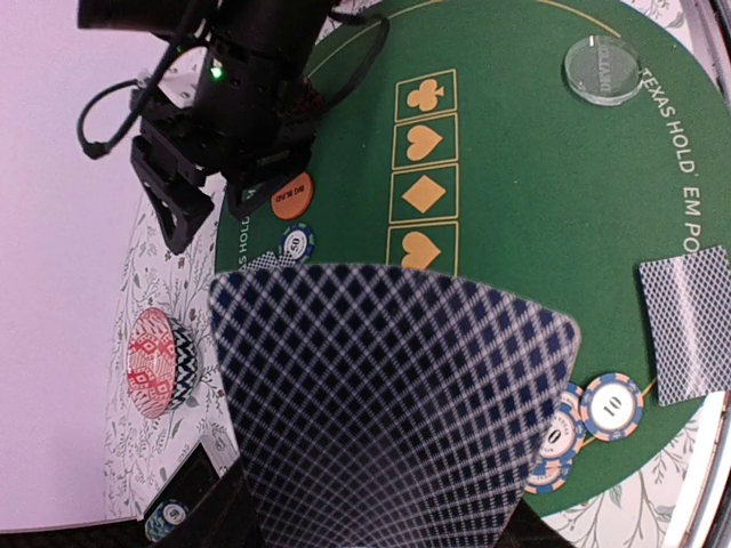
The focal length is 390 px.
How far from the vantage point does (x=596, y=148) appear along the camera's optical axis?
0.221 meters

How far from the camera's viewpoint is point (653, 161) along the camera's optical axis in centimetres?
19.7

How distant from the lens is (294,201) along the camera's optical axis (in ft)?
1.152

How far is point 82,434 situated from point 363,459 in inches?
25.99

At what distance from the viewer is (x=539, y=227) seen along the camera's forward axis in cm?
23.5

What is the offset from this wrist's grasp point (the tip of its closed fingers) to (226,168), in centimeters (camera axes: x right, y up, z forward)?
(-7.4, 10.6, 10.3)

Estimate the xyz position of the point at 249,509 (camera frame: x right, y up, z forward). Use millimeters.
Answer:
(-24, -51, 69)

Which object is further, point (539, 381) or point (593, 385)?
point (593, 385)

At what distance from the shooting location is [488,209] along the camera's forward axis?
0.256 m

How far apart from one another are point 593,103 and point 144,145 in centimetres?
29.5

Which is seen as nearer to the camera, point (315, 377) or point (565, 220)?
point (315, 377)

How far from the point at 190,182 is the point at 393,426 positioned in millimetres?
172

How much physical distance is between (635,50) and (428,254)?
227 mm

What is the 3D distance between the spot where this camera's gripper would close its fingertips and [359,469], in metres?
0.033

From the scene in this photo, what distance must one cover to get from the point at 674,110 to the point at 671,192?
63 millimetres

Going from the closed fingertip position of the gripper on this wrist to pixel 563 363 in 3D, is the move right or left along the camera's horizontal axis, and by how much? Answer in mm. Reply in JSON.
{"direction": "right", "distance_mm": 26}

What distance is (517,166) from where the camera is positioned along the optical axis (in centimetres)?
24.9

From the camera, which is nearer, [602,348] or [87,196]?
[602,348]

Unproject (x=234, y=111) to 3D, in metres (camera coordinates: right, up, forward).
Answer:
(-0.068, 0.083, 0.187)

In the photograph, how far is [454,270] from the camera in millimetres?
262

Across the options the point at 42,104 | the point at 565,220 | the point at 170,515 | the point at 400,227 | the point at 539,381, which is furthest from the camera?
the point at 42,104

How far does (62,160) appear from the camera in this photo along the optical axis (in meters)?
0.437

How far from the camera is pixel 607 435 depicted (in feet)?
0.583

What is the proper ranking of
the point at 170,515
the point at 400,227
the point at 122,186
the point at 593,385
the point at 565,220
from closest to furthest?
the point at 593,385 → the point at 565,220 → the point at 400,227 → the point at 170,515 → the point at 122,186

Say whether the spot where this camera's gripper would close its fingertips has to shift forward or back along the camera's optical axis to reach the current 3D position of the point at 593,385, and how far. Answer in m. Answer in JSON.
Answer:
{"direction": "forward", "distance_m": 0.098}

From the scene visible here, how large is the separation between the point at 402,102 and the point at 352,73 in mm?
77

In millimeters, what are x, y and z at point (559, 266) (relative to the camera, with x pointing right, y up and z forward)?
(123, 1, 223)
